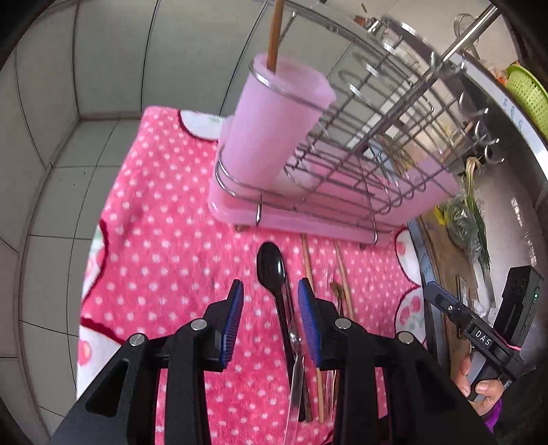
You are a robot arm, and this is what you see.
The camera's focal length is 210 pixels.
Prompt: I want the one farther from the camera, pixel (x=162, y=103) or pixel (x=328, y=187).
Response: pixel (x=162, y=103)

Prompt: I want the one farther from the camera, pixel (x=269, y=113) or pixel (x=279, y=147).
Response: pixel (x=279, y=147)

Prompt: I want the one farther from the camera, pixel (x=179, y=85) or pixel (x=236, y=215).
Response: pixel (x=179, y=85)

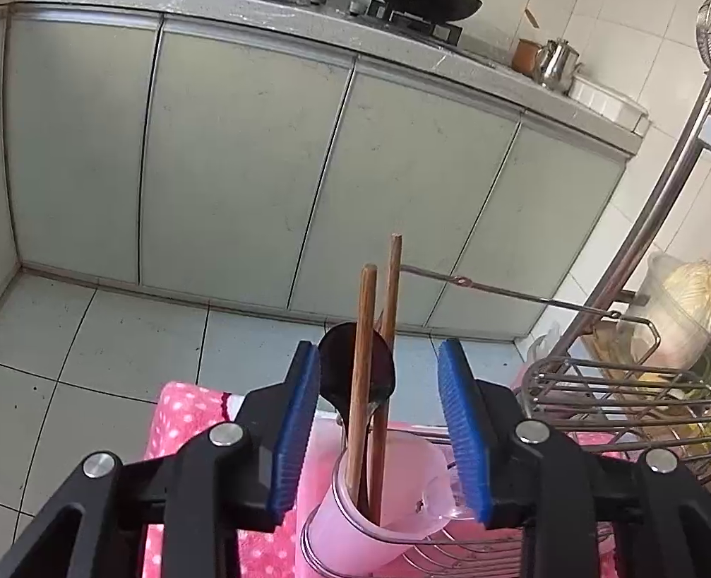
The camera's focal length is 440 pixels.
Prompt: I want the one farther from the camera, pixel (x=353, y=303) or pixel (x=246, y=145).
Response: pixel (x=353, y=303)

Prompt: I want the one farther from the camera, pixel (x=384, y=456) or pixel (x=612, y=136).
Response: pixel (x=612, y=136)

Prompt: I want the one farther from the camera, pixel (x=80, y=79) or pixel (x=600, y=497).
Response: pixel (x=80, y=79)

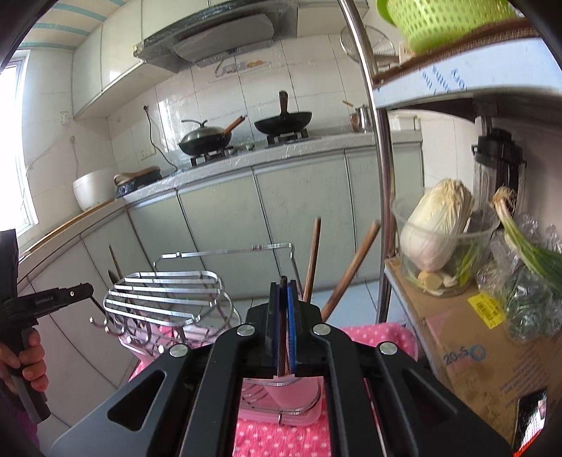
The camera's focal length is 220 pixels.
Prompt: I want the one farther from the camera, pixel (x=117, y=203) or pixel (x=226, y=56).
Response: pixel (x=226, y=56)

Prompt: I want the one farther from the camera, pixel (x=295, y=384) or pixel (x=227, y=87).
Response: pixel (x=227, y=87)

